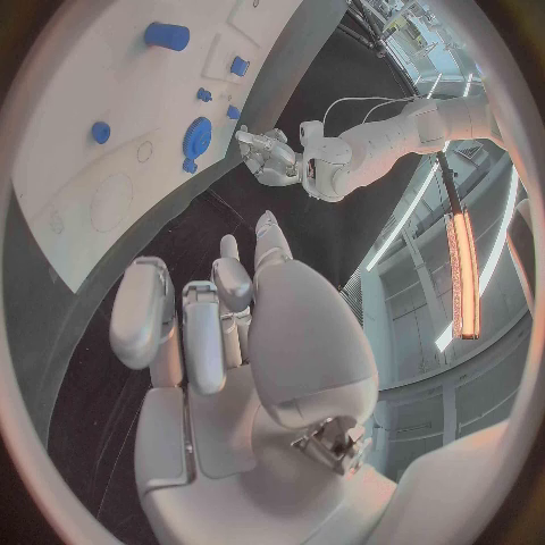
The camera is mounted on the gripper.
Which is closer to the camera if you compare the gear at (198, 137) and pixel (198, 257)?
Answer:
The gear at (198, 137)
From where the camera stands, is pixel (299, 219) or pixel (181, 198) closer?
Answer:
Pixel (181, 198)
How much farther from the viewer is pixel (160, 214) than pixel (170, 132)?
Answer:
9.5 cm
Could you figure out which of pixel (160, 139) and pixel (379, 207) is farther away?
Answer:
Pixel (379, 207)
